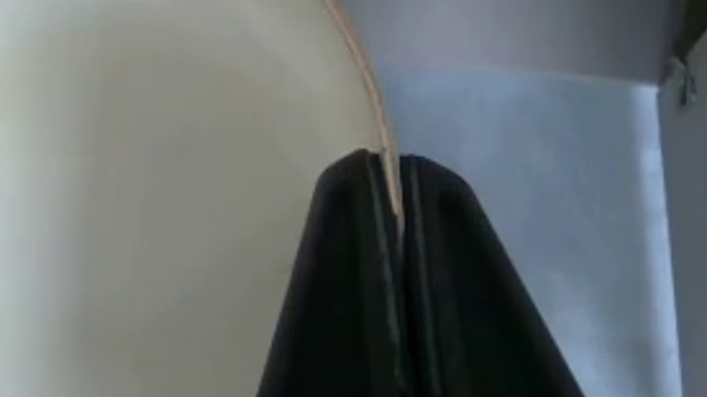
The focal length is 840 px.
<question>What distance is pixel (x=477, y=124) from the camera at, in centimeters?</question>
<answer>Close to 89.6 centimeters.</answer>
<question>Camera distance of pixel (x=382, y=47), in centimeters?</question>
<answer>Maybe 77.5 centimeters.</answer>
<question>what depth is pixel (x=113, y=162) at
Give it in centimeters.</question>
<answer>Around 16.5 centimeters.</answer>
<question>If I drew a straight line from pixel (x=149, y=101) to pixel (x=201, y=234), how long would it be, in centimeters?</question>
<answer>Around 2.8 centimeters, point to point.</answer>
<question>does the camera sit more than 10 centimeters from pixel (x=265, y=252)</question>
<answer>Yes</answer>
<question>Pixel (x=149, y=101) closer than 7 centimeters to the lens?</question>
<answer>No</answer>
